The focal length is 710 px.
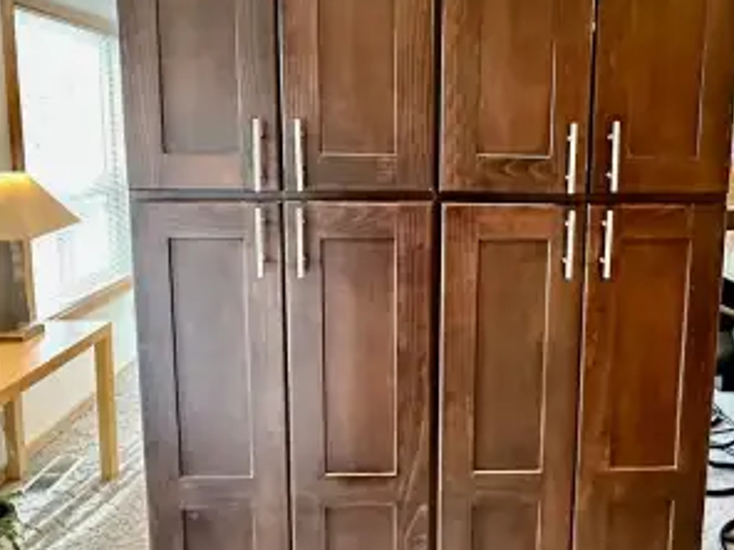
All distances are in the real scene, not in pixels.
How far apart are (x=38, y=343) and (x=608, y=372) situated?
7.57 feet

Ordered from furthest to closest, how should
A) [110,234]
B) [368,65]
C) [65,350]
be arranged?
[110,234] → [65,350] → [368,65]

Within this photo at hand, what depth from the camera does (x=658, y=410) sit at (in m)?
1.60

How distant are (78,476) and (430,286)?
8.14 feet

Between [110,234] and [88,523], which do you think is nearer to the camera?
[88,523]

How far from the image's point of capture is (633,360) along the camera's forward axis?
1.58 m

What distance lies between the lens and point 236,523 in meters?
1.70

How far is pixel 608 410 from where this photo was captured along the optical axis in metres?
1.60

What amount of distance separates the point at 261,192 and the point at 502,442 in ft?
2.55

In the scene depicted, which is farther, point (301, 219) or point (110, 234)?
point (110, 234)

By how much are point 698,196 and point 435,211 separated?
1.90 ft

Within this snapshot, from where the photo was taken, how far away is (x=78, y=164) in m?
4.03

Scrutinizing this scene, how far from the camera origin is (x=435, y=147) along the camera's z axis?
4.92 ft

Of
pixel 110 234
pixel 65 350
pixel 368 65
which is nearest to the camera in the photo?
pixel 368 65

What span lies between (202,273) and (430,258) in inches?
19.1

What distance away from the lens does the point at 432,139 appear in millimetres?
1496

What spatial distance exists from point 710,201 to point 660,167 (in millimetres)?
139

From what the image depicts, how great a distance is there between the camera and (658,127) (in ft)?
4.80

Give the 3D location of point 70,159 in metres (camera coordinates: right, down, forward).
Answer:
(-1.54, -0.63, 3.95)

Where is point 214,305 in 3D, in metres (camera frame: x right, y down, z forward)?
(-0.32, 0.06, 1.59)

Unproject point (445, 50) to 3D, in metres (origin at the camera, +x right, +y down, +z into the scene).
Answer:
(0.17, -0.47, 1.45)

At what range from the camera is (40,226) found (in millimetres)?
2748

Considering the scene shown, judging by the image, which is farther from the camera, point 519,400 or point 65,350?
point 65,350
